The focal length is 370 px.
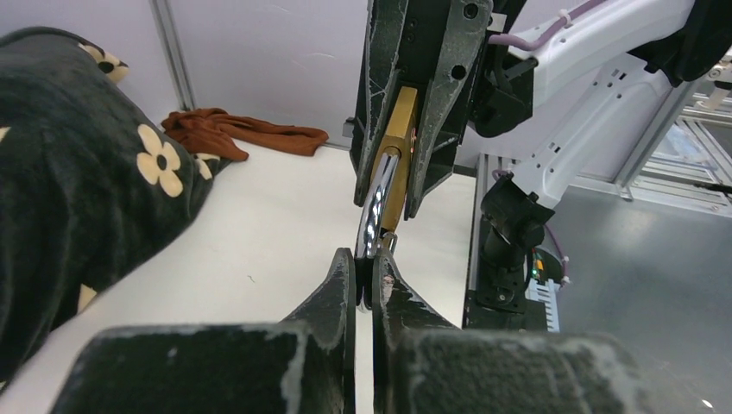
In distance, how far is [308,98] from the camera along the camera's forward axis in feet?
2.77

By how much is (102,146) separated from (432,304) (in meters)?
0.49

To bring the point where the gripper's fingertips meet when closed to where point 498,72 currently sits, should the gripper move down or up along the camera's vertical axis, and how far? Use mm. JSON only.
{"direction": "up", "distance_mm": 131}

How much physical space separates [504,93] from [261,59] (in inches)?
25.84

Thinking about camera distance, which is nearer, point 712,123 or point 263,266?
point 263,266

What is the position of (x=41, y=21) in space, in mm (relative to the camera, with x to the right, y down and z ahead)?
(-522, -297, 586)

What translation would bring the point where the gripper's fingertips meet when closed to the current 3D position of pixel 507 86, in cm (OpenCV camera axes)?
(11.5, -12.1, 16.3)

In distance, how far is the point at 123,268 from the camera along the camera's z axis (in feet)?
1.70

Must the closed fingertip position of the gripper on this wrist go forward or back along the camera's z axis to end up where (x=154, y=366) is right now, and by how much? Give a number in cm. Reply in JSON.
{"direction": "back", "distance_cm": 11.7}

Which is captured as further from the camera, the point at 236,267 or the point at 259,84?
the point at 259,84

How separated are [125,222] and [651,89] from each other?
671 mm

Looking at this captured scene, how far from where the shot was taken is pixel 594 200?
73.5 cm

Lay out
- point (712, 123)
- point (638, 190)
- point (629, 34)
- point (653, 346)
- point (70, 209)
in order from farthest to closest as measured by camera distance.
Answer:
1. point (712, 123)
2. point (638, 190)
3. point (653, 346)
4. point (70, 209)
5. point (629, 34)

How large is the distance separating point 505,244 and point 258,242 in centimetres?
37.9

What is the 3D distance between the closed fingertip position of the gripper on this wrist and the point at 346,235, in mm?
476

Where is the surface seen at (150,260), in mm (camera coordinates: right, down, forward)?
(-332, 77, 556)

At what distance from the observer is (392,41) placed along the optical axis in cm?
19.6

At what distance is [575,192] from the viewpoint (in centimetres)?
74.7

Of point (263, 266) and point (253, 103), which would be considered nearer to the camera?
point (263, 266)

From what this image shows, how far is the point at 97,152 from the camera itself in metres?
0.47

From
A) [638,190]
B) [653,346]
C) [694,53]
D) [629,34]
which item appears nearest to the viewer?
[629,34]

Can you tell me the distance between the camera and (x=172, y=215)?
56.8 centimetres

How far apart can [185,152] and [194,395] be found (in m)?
0.69

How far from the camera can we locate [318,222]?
0.64 metres

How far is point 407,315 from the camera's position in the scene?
8.2cm

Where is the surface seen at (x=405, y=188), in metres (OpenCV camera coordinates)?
(0.015, -0.009, 0.172)

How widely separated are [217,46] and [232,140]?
0.21 meters
